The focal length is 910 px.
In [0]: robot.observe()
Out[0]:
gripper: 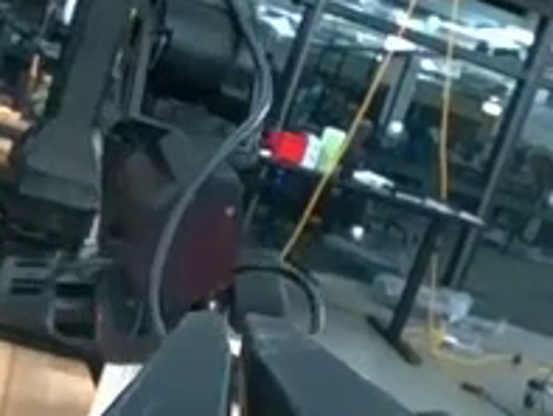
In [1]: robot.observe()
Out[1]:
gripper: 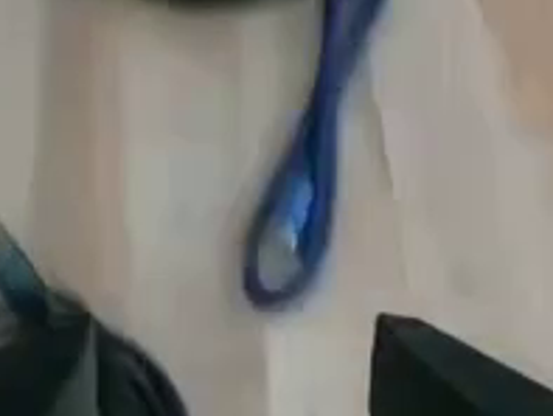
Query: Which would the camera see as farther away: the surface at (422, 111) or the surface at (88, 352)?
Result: The surface at (422, 111).
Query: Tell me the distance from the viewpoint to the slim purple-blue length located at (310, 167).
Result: Roughly 0.31 metres.
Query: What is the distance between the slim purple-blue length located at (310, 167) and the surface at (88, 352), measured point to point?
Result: Roughly 0.22 metres.
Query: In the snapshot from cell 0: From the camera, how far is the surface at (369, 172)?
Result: Roughly 4.95 metres.
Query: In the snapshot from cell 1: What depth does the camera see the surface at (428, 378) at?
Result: Roughly 0.09 metres.
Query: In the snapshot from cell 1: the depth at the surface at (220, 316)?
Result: Roughly 0.29 metres.
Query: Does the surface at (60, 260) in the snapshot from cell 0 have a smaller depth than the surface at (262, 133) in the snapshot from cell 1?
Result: No.
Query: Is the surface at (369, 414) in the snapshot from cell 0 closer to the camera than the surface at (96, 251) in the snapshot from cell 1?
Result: Yes.
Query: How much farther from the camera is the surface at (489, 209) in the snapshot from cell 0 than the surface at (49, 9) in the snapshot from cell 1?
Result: 4.80 metres.
